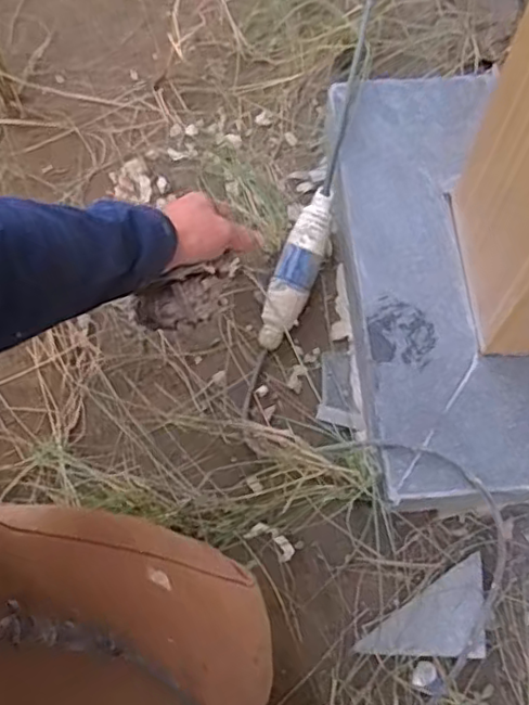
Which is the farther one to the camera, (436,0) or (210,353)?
(436,0)

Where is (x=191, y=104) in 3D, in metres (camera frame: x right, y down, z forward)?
(-0.098, -0.338, 0.961)

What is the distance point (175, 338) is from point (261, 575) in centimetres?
30.1

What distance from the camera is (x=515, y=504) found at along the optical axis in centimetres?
73.2

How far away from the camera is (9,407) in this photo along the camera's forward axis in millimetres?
807

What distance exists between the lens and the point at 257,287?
854 millimetres

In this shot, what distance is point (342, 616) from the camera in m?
0.694

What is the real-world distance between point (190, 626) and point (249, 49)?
31.65 inches

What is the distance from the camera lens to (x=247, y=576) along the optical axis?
55.5 cm

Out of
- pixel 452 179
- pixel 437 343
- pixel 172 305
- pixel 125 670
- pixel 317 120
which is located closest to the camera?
pixel 125 670

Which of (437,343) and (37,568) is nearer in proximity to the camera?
(37,568)

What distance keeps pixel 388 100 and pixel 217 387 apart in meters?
0.399

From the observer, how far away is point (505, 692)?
65.9 cm

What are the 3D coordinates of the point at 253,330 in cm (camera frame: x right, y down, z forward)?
(-1.3, -2.6, 83.4)

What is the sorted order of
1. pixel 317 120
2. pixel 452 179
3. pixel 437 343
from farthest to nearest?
pixel 317 120
pixel 452 179
pixel 437 343

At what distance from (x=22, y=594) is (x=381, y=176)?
58.3 cm

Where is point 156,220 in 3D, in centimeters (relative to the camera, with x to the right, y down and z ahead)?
(-8.5, -10.4, 55.5)

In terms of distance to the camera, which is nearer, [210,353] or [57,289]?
[57,289]

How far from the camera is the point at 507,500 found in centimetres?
73.6

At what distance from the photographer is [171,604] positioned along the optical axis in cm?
48.4

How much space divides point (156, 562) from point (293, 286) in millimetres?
400

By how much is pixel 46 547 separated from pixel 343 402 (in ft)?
1.312

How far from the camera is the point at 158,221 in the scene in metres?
0.560
